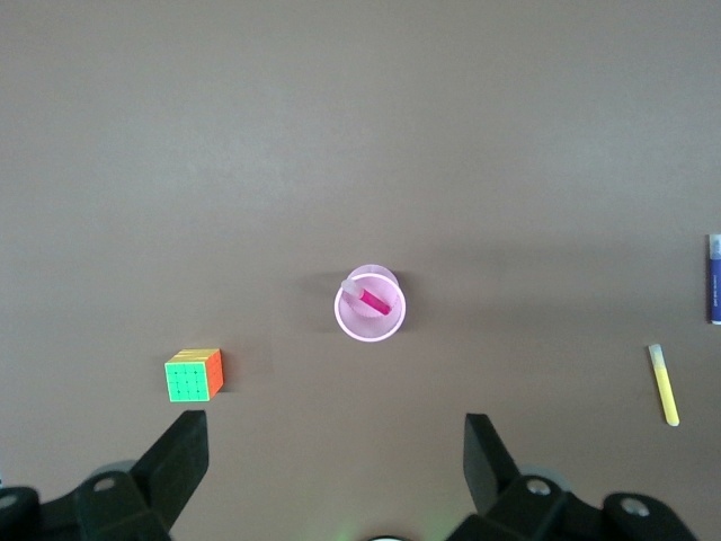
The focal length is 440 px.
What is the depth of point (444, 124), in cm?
60.9
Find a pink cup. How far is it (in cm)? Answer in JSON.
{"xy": [364, 324], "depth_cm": 61.8}
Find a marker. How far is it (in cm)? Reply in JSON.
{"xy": [657, 355], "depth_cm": 64.3}
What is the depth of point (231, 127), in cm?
62.4
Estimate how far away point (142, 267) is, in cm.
66.4
